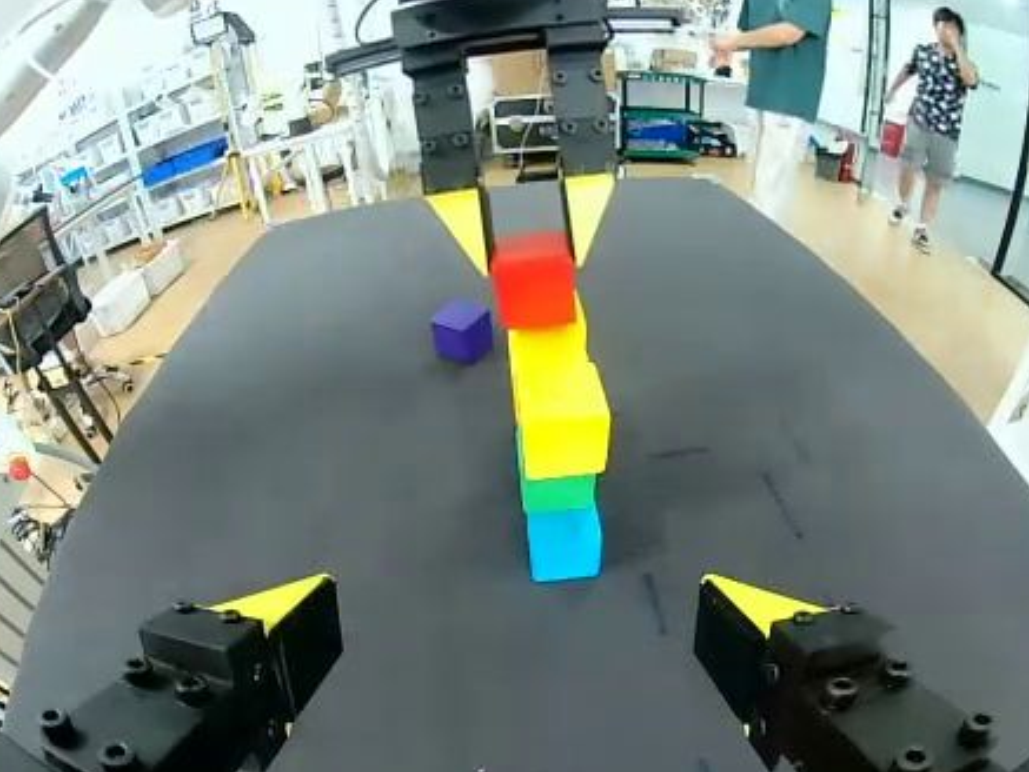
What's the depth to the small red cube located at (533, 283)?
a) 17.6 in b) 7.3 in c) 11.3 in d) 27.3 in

b

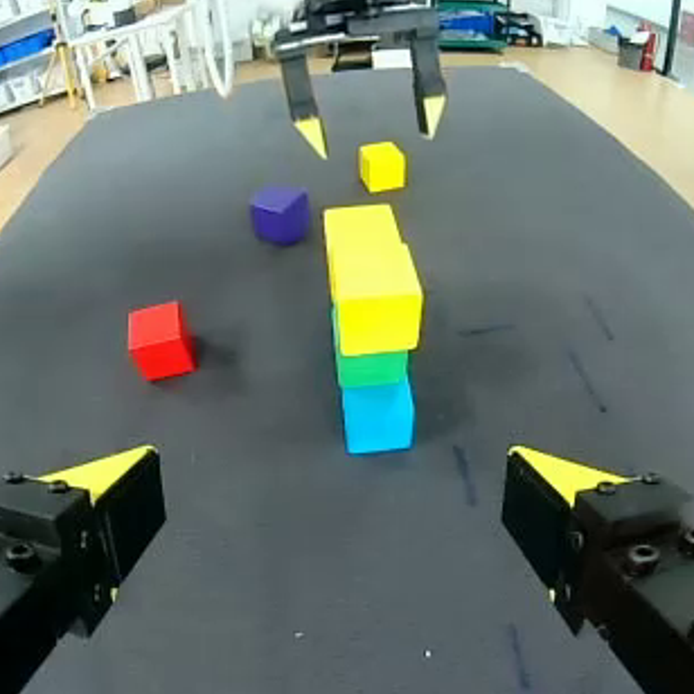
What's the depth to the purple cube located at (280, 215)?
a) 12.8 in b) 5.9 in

a

